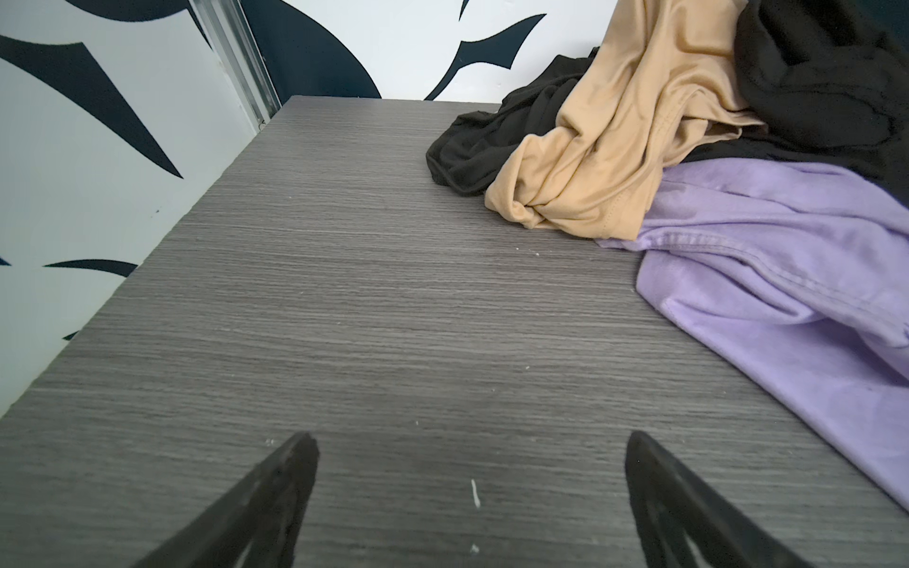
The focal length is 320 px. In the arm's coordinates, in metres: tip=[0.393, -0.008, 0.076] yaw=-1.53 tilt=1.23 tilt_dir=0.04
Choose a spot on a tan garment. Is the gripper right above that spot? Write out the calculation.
Tan garment: at (655, 101)
Spot straight below the gripper: (461, 502)
Gap right in the image ≈ 0.127 m
Gap up in the image ≈ 0.190 m
Image right, in the arm's axes = (cos(yaw), sin(yaw)) = (cos(-1.53), sin(-1.53)) = (0.041, -0.999)
Image up, in the arm's axes = (-sin(yaw), cos(yaw)) = (0.999, 0.041)
Move = gap right · image right + gap up · image up = 0.127 · (0.041, -0.999) + 0.190 · (0.999, 0.041) = (0.195, -0.119) m
New position = tip + move = (0.393, -0.008) + (0.195, -0.119) = (0.588, -0.127) m
Length of the move = √(0.195² + (-0.119)²) = 0.228 m
Lined up (within 0.02 m)? 0.228 ≥ 0.02, so no
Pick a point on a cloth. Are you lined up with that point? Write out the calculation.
Cloth: at (774, 269)
Spot straight below the gripper: (461, 502)
Gap right in the image ≈ 0.171 m
Gap up in the image ≈ 0.091 m
Image right, in the arm's axes = (cos(yaw), sin(yaw)) = (cos(-1.53), sin(-1.53)) = (0.041, -0.999)
Image up, in the arm's axes = (-sin(yaw), cos(yaw)) = (0.999, 0.041)
Move = gap right · image right + gap up · image up = 0.171 · (0.041, -0.999) + 0.091 · (0.999, 0.041) = (0.098, -0.167) m
New position = tip + move = (0.393, -0.008) + (0.098, -0.167) = (0.491, -0.175) m
Length of the move = √(0.098² + (-0.167)²) = 0.194 m
Lined up (within 0.02 m)? 0.194 ≥ 0.02, so no
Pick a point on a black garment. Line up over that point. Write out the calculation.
Black garment: at (468, 155)
Spot straight below the gripper: (461, 502)
Gap right in the image ≈ 0.008 m
Gap up in the image ≈ 0.236 m
Image right, in the arm's axes = (cos(yaw), sin(yaw)) = (cos(-1.53), sin(-1.53)) = (0.041, -0.999)
Image up, in the arm's axes = (-sin(yaw), cos(yaw)) = (0.999, 0.041)
Move = gap right · image right + gap up · image up = 0.008 · (0.041, -0.999) + 0.236 · (0.999, 0.041) = (0.236, 0.002) m
New position = tip + move = (0.393, -0.008) + (0.236, 0.002) = (0.629, -0.006) m
Length of the move = √(0.236² + 0.002²) = 0.236 m
Lined up before moving (within 0.02 m)? 0.236 ≥ 0.02, so no
